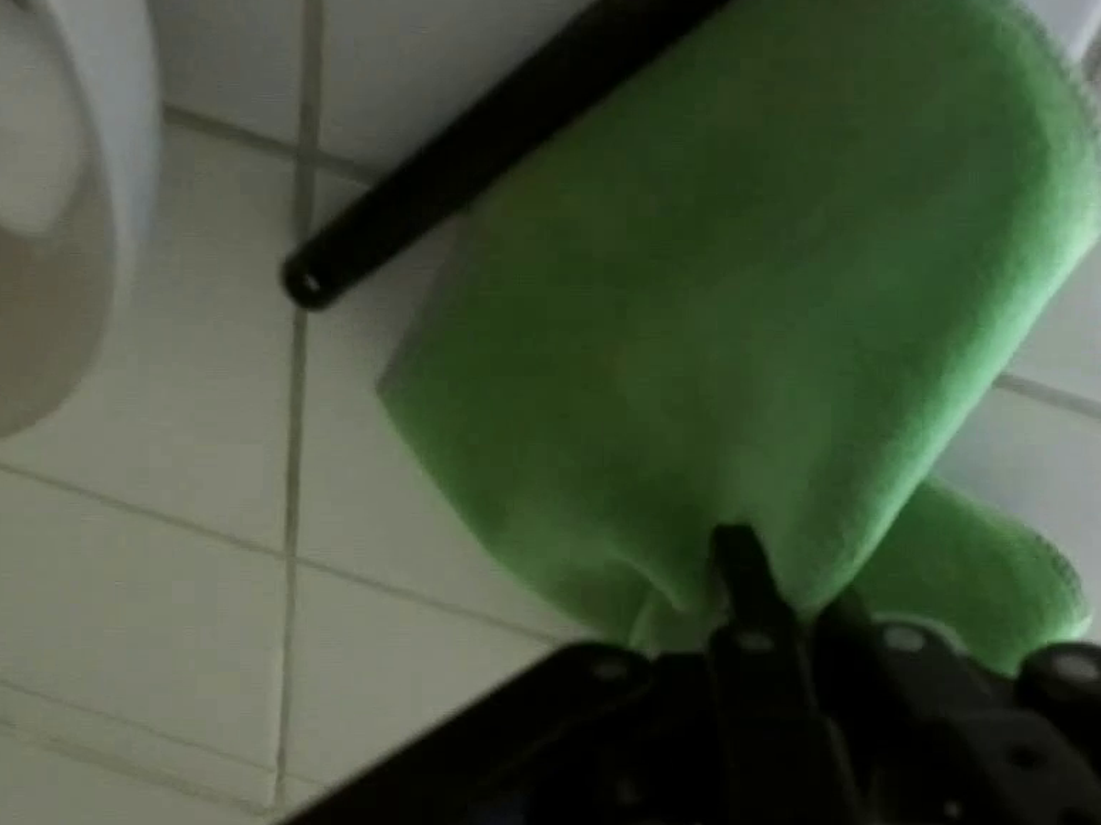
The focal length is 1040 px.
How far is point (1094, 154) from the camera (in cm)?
13.5
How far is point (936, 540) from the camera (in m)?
0.18
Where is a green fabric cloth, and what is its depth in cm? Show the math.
Pixel: (760, 267)
Edge pixels: (441, 287), (1032, 321)
Apparent span = sqrt((1032 - 441)**2 + (321 - 287)**2) = 592 px
True span ~ 9.1 cm
Depth = focal length * true span / apparent span = 1040 * 9.1 / 592 = 16.0 cm
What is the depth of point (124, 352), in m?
0.22
